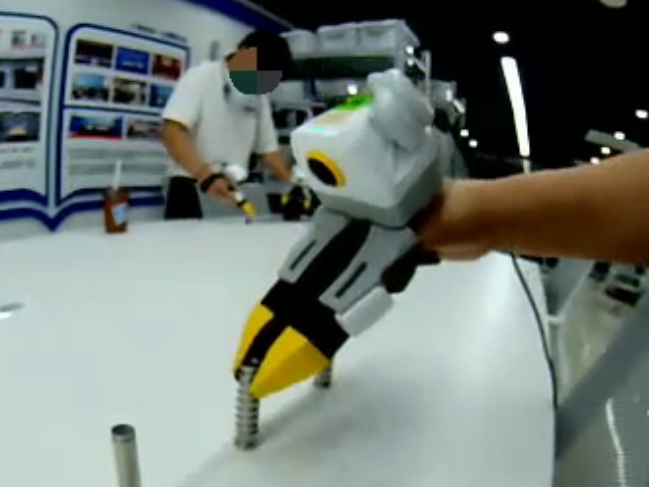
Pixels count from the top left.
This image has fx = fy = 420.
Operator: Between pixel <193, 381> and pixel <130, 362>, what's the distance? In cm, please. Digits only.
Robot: 6.8
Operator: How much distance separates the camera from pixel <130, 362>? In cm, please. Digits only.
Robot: 32.9
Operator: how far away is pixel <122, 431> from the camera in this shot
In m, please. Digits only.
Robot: 0.156
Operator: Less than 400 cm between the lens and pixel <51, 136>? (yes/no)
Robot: Yes
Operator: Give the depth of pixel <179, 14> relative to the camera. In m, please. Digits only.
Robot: 2.516
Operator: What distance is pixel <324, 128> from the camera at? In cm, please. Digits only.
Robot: 22.6
